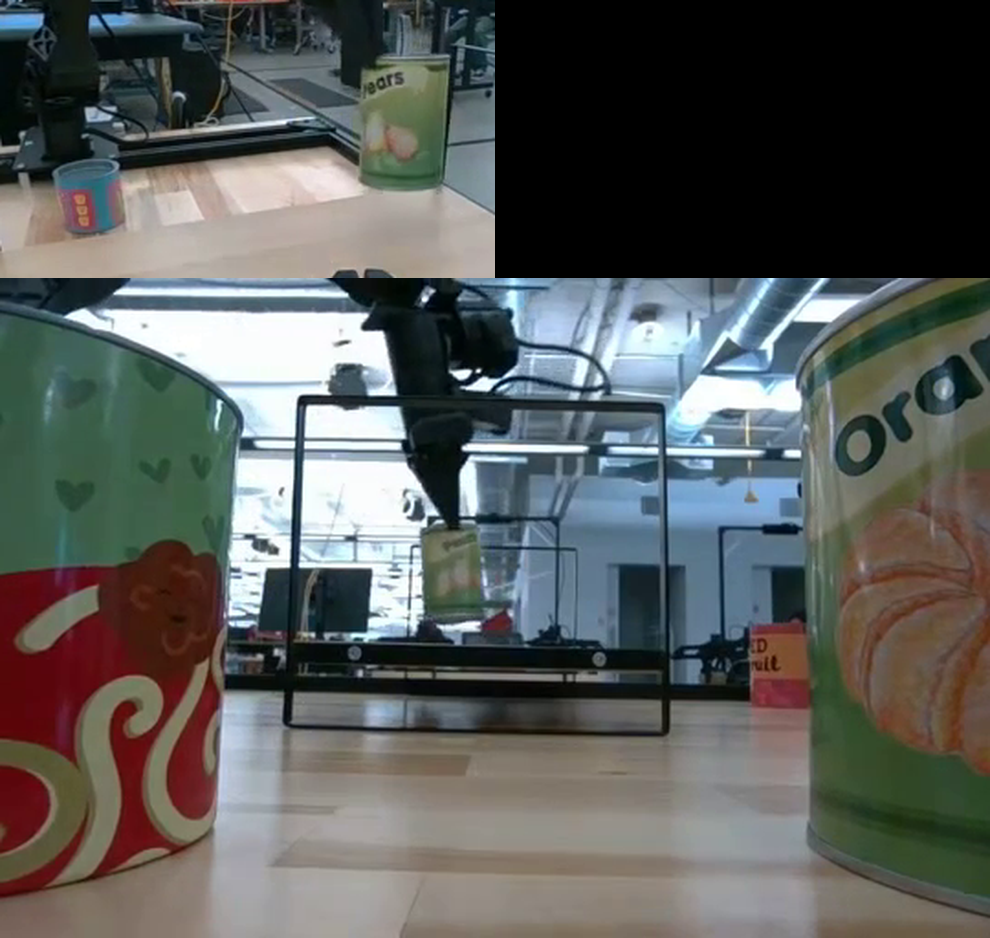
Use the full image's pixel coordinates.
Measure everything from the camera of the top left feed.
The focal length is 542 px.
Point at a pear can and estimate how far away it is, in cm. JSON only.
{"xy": [405, 121], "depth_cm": 42.3}
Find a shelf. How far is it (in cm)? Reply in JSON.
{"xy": [236, 275], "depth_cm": 36.9}
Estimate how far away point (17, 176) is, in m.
0.659
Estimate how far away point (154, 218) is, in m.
0.551
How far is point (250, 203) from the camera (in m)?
0.590
